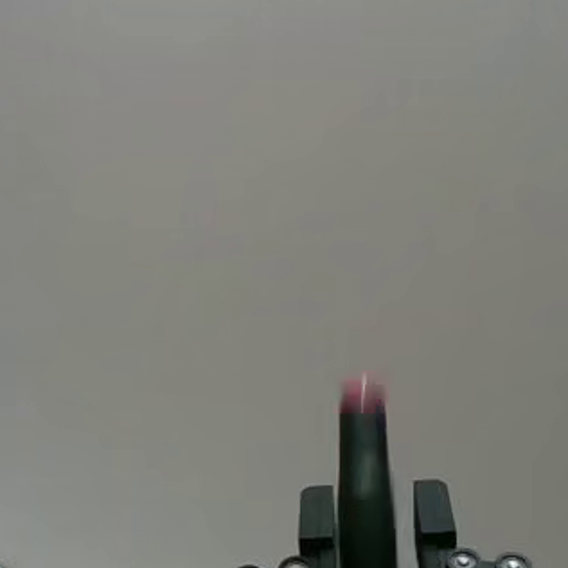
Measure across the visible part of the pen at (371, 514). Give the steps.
True span ≈ 1.2 cm
Edges: (338, 516), (394, 514)
Span in the image = √((394 - 338)² + (516 - 514)²) = 56 px
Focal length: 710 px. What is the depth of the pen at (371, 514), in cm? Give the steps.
Depth = focal length · true span / span in the image = 710 · 1.2 / 56 = 15.2 cm
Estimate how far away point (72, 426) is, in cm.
43.8
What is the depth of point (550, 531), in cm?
29.8
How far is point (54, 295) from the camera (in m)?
0.446
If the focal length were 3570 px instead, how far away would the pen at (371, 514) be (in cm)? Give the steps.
Depth = focal length · true span / span in the image = 3570 · 1.2 / 56 = 76.5 cm
